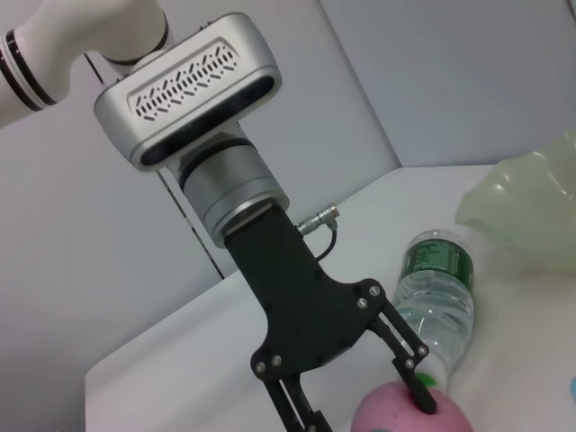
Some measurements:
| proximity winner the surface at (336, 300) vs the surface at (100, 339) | The surface at (336, 300) |
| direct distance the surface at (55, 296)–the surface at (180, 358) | 0.234 m |
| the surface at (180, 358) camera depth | 0.655 m |
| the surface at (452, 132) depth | 0.775 m |
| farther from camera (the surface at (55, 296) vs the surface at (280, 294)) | The surface at (55, 296) |
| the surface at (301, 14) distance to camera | 0.857 m |
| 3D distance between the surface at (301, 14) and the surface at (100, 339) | 0.578 m |
